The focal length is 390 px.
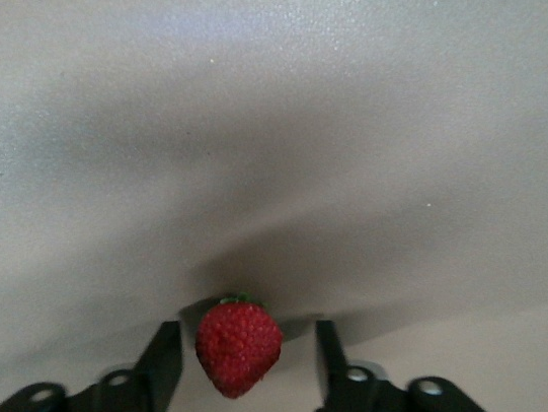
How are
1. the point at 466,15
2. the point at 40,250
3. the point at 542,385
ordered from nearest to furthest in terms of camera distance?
the point at 466,15 < the point at 40,250 < the point at 542,385

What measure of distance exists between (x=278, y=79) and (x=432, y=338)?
0.414 feet

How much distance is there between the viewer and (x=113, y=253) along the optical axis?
150 mm

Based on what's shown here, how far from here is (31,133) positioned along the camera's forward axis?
0.13 metres

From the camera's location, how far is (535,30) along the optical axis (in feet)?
0.41

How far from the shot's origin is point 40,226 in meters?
0.14

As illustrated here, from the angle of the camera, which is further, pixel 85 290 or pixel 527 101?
pixel 85 290

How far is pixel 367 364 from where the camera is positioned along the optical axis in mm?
171

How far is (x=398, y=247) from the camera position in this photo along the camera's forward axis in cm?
15.3

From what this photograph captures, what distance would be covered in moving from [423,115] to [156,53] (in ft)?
0.30

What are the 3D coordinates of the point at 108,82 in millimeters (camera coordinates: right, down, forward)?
(-54, -40, 127)

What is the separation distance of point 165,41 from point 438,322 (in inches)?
5.97

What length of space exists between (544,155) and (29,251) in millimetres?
195

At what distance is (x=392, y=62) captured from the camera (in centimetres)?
12.7

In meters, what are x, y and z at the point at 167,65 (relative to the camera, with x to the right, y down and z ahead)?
(-0.035, -0.046, 0.126)

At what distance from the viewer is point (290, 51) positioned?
0.411ft

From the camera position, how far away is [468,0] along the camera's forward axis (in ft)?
0.40

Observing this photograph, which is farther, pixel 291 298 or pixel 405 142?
pixel 291 298

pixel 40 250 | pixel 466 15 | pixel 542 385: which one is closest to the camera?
pixel 466 15

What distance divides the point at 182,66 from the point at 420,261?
0.375ft

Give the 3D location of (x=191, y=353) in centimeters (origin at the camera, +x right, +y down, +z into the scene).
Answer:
(-3.5, 6.4, 17.0)

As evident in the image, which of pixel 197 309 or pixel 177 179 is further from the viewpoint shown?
pixel 197 309

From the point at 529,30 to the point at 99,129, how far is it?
146 millimetres
